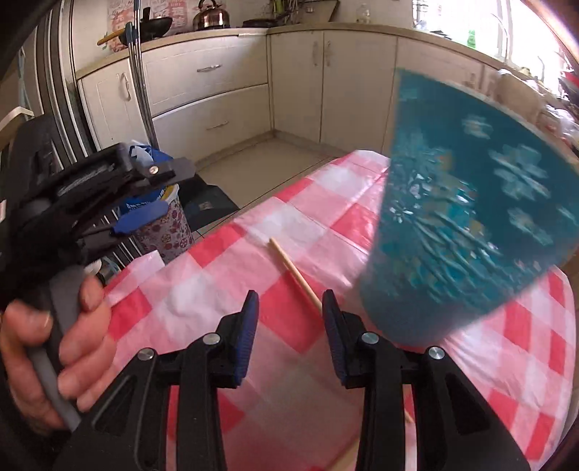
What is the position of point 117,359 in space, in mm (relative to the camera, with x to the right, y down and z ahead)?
(-140, 94, 118)

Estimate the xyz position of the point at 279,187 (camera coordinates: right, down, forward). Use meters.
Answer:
(-0.056, -0.259, 1.022)

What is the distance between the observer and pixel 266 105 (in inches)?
47.28

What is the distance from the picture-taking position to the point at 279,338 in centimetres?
14.8

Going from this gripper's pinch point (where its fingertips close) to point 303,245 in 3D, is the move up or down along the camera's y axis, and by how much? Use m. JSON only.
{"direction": "up", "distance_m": 0.034}

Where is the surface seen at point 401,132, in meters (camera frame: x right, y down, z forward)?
(0.048, -0.048, 0.080)

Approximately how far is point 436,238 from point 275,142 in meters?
1.44

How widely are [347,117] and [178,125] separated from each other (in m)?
0.84

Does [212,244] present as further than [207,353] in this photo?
Yes

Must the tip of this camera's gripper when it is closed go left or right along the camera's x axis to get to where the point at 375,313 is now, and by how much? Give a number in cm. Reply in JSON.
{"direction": "right", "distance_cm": 6.0}

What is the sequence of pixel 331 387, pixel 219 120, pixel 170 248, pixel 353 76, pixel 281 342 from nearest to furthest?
pixel 331 387 → pixel 281 342 → pixel 170 248 → pixel 353 76 → pixel 219 120

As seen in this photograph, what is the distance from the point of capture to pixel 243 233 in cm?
21.3

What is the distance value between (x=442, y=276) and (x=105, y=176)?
0.527 feet

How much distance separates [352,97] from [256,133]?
661 mm

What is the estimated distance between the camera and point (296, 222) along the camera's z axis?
225 mm

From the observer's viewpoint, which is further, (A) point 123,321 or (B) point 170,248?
(B) point 170,248

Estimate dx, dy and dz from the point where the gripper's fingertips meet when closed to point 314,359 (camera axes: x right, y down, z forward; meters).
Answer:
(0.015, 0.044, 0.008)

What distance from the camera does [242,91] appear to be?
102.2 centimetres

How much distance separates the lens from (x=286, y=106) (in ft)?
3.82

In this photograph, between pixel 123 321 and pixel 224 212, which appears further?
pixel 224 212

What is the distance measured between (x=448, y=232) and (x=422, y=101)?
49 mm

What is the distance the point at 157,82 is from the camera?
2.149 feet

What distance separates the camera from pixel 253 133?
4.167ft

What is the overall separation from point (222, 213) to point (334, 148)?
0.72m

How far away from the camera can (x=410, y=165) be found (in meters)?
0.08

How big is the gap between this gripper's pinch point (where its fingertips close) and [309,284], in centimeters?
5.1

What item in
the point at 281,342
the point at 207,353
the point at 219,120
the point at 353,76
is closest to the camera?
the point at 207,353
